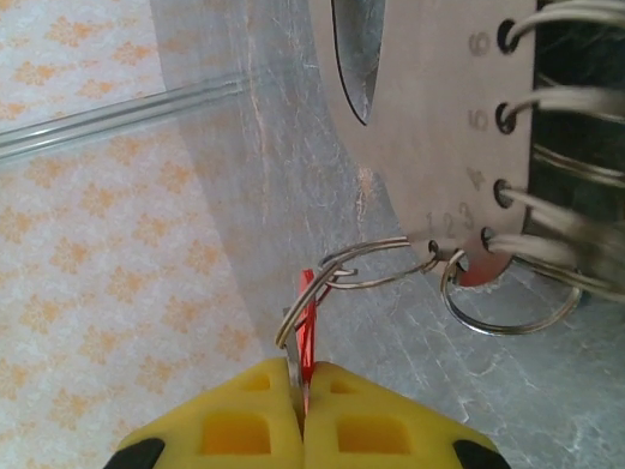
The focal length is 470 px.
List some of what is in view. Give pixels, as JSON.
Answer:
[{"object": "small red keys", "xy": [306, 329]}, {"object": "thin wire ring", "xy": [382, 266]}, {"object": "keyring", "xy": [424, 107]}]

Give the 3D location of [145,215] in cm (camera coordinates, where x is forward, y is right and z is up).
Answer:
(74.4, -26.6, 3.1)

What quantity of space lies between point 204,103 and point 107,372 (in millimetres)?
481

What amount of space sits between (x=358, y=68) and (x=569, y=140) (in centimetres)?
6.7

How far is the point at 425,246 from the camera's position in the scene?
0.298ft

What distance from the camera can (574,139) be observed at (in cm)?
6.8

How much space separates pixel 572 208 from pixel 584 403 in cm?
4.0

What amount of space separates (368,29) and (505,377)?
0.087m

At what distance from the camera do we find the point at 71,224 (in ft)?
2.352

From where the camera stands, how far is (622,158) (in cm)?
6.2

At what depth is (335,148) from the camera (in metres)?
0.157

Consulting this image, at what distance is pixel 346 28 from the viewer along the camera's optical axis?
12.0 centimetres

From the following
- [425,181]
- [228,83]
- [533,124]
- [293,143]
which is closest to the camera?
[533,124]

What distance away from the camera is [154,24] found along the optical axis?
55.0 cm

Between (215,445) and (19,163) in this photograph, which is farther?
(19,163)

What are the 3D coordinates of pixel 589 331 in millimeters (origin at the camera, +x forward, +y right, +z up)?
(80, 47, -16)

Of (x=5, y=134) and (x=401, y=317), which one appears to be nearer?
(x=401, y=317)

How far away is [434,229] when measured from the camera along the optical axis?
8.5 cm
